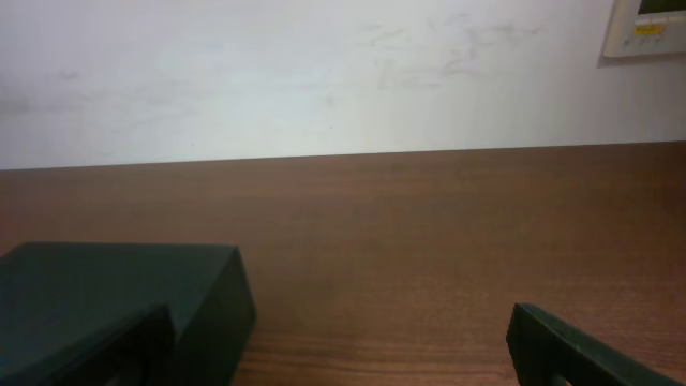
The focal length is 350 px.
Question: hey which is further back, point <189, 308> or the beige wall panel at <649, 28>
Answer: The beige wall panel at <649, 28>, it's more distant.

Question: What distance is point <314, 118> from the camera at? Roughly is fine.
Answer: The depth is 24 inches.

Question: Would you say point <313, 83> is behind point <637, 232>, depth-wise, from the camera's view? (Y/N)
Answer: Y

